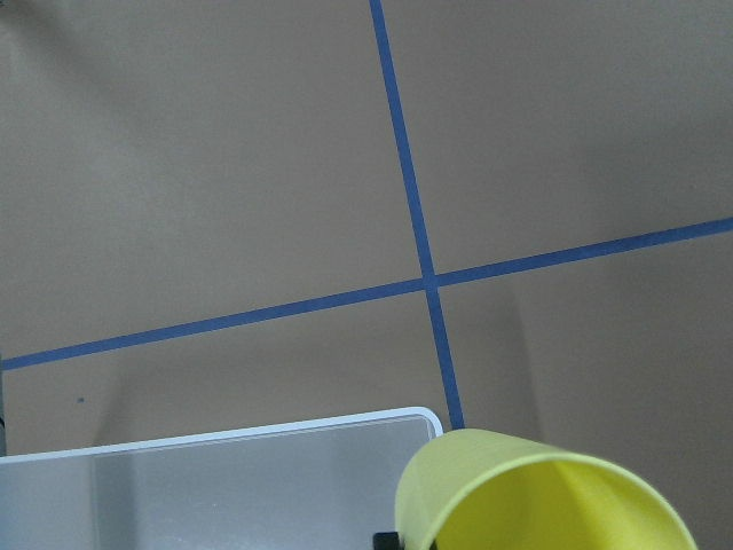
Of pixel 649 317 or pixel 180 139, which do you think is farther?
pixel 180 139

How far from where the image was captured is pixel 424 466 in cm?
20.8

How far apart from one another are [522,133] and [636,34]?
117 mm

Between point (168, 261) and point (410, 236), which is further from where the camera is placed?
point (168, 261)

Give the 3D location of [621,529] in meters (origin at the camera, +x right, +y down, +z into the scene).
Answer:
(0.094, 0.093, 0.195)

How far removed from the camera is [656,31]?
41.5 centimetres

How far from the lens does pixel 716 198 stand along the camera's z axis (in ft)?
1.281

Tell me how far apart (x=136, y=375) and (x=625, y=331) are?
1.293 ft

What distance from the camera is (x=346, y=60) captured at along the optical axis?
0.460 metres

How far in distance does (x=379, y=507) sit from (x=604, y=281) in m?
0.238

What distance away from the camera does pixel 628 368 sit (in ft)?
1.265

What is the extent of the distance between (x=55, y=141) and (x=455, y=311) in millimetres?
406

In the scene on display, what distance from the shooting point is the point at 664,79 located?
40.9cm

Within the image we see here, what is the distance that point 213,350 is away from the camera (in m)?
0.446

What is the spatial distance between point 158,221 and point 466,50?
0.992 feet

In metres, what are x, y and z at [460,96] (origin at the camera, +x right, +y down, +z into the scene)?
(0.077, -0.149, 0.437)

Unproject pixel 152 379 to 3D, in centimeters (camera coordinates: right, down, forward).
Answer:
(-18.2, 8.6, 45.2)

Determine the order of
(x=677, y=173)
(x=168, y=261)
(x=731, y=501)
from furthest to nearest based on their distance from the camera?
(x=168, y=261), (x=677, y=173), (x=731, y=501)

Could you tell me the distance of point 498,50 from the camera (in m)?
0.436

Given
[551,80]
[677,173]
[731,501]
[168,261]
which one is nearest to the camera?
[731,501]

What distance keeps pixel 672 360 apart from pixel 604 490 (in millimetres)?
213

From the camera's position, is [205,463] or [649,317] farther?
[205,463]

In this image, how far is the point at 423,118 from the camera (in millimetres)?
440
